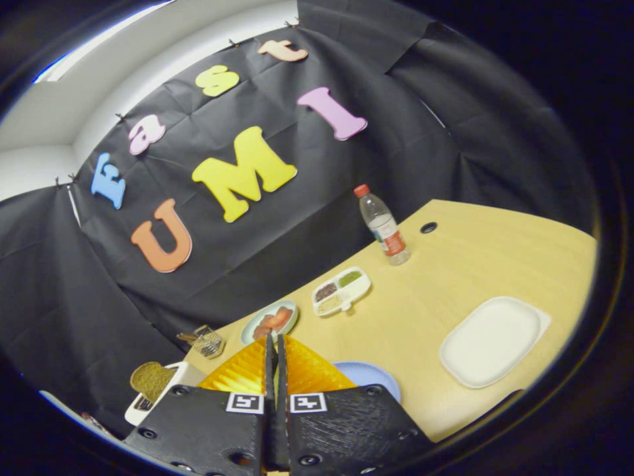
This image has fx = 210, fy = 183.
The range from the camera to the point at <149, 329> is 698 mm.
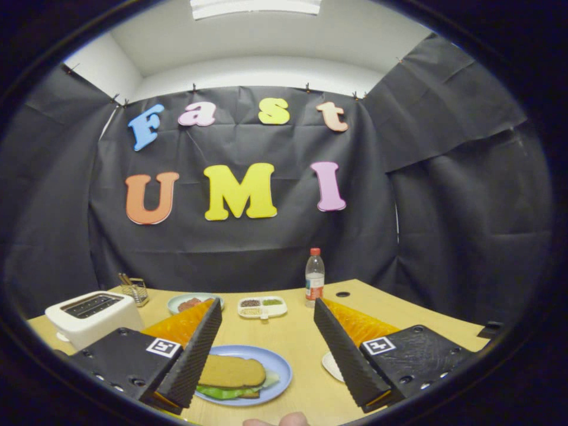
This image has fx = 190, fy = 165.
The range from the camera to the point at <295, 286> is 912 mm.
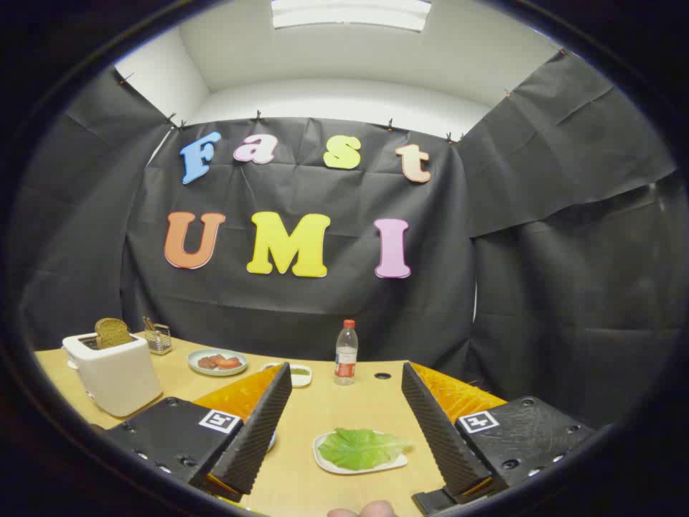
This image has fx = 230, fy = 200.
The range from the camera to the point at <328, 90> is 1231 mm.
